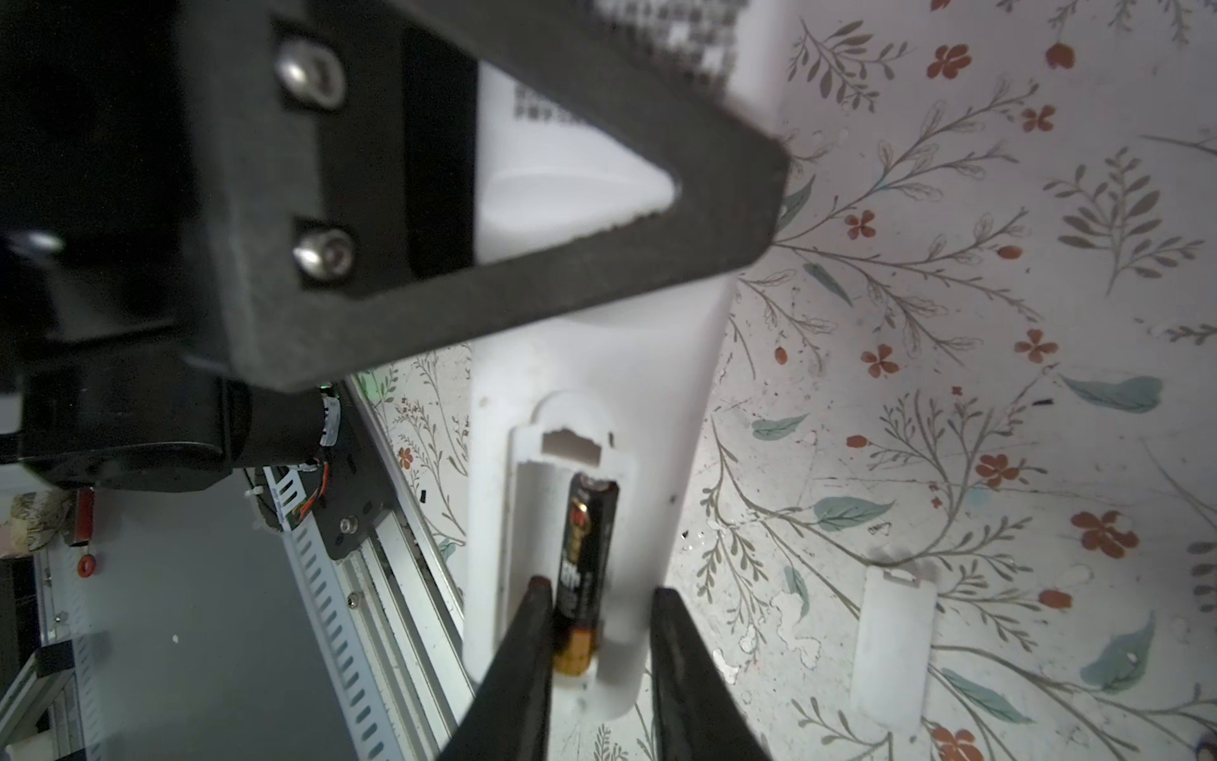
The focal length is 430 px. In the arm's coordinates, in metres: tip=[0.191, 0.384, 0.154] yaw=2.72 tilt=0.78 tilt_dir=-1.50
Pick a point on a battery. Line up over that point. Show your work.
Battery: pixel (593, 495)
Spot straight below the gripper: (600, 612)
Offset right in the image: about 0.003 m
Offset up in the image: about 0.024 m
Image right, in the arm's axes = (cos(yaw), sin(yaw)) = (cos(2.72), sin(2.72)) = (-0.912, 0.409)
Image up, in the arm's axes = (-sin(yaw), cos(yaw)) = (-0.409, -0.912)
Move = offset right * image right + offset up * image up = 0.003 * (-0.912, 0.409) + 0.024 * (-0.409, -0.912) = (-0.013, -0.021) m
Goal = tip + move = (0.191, 0.384) + (-0.013, -0.021) = (0.178, 0.363) m
Distance to move = sqrt((-0.013)^2 + (-0.021)^2) = 0.025 m
Already lined up (within 0.02 m)? 0.025 >= 0.02, so no
